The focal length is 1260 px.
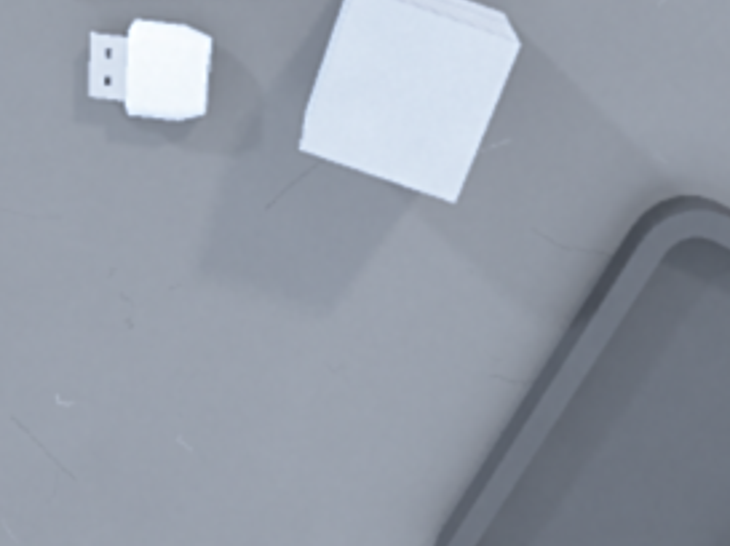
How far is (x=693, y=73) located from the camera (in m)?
0.292

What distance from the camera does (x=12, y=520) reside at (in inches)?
13.20

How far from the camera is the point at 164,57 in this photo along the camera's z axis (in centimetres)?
28.1

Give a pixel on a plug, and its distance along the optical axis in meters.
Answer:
[153, 70], 0.282 meters

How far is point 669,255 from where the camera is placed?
304mm

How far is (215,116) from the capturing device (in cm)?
29.5

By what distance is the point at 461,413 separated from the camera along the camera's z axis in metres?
0.323

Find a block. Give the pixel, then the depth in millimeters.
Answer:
(407,81), 258 millimeters

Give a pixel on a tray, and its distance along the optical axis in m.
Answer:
(680,442), 0.322 m
